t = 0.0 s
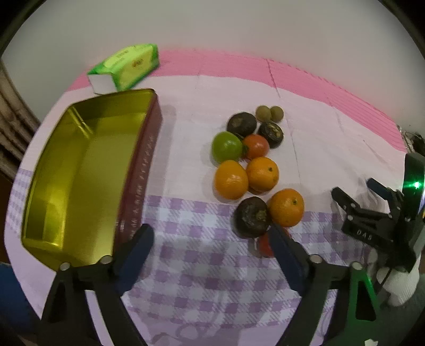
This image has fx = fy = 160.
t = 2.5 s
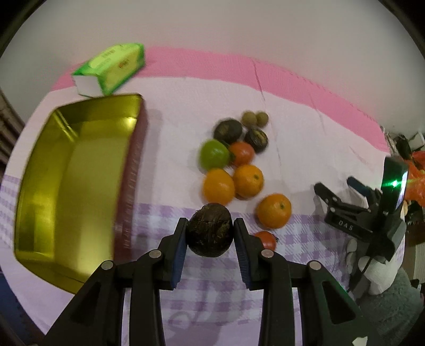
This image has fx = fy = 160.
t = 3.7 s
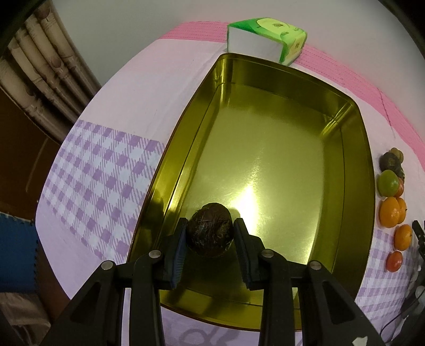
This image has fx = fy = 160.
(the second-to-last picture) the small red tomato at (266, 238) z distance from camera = 16 cm
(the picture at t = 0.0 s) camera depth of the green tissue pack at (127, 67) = 22 cm
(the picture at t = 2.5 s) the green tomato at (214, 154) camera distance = 18 cm
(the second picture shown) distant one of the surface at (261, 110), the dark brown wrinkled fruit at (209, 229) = The surface at (261, 110)
